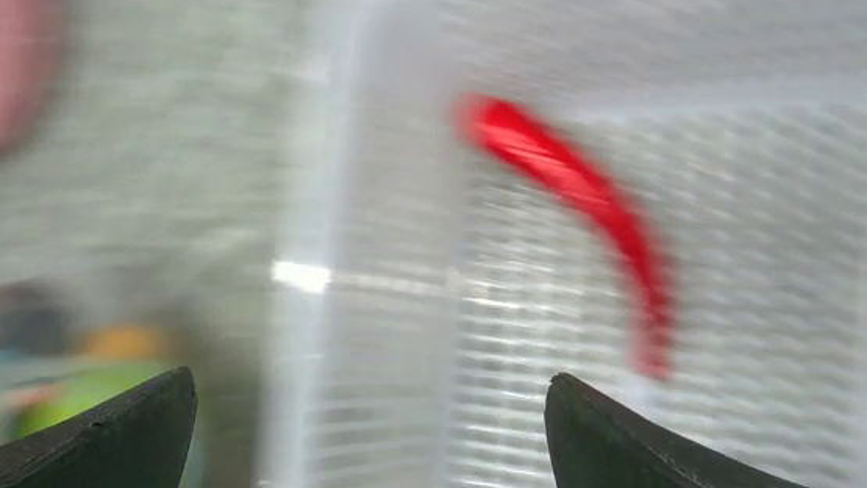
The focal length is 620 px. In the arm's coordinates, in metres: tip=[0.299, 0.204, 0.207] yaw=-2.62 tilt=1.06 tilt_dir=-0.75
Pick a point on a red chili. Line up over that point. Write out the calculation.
Red chili: pixel (494, 125)
Where the gripper would land: (554, 382)
Offset right in the image ~ -0.016 m
Offset up in the image ~ 0.127 m
Image right, in the arm's axes = (cos(yaw), sin(yaw)) = (cos(-2.62), sin(-2.62)) = (-0.867, -0.498)
Image up, in the arm's axes = (-sin(yaw), cos(yaw)) = (0.498, -0.867)
Move = offset right * image right + offset up * image up = -0.016 * (-0.867, -0.498) + 0.127 * (0.498, -0.867) = (0.077, -0.102) m
Goal = tip + move = (0.299, 0.204) + (0.077, -0.102) = (0.376, 0.102) m
Length of the move = sqrt(0.077**2 + (-0.102)**2) = 0.128 m
Lined up already (within 0.02 m)? 0.128 >= 0.02, so no
